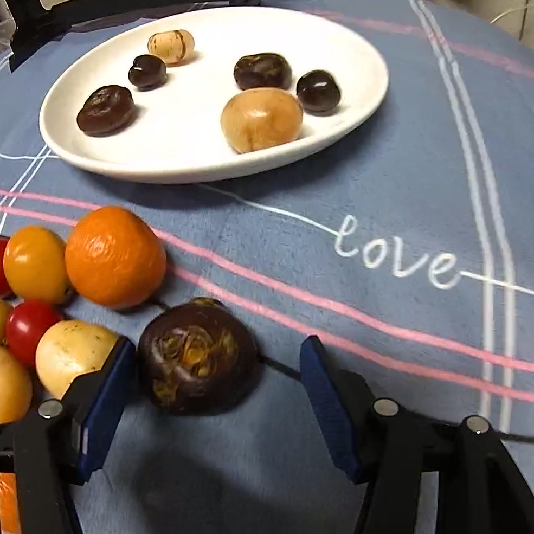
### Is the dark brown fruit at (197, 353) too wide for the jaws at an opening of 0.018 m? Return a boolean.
true

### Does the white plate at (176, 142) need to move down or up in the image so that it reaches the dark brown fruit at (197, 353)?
down

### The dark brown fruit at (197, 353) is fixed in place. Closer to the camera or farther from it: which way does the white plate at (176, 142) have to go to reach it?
closer

